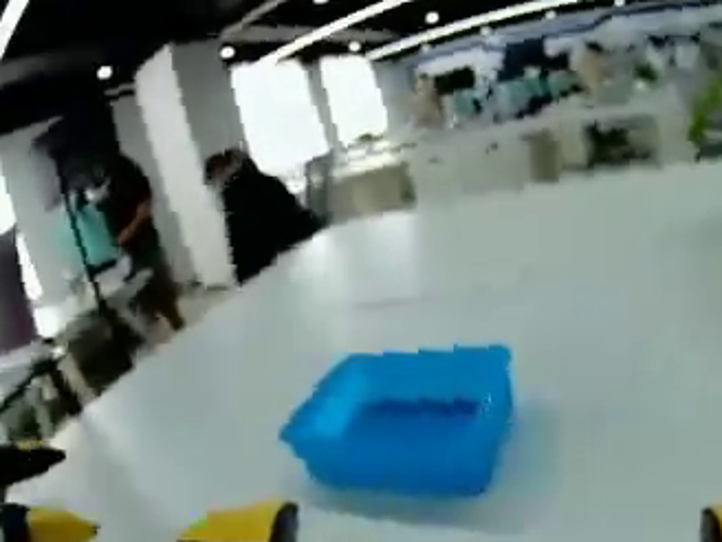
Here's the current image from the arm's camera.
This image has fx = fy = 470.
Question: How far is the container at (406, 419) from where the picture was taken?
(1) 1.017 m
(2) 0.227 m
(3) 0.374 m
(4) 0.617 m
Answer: 3

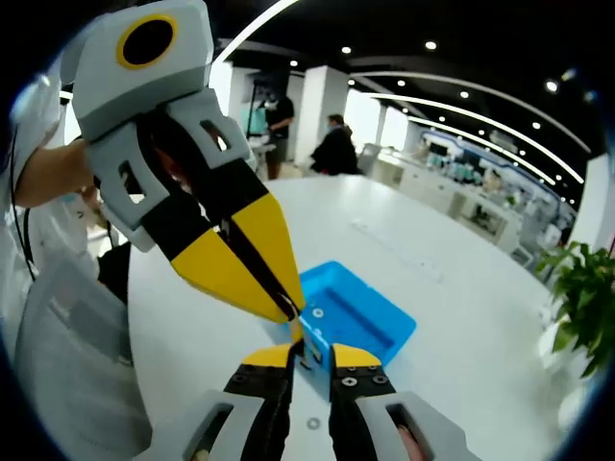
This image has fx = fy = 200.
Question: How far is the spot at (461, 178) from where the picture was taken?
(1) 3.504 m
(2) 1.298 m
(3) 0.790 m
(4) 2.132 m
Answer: 1

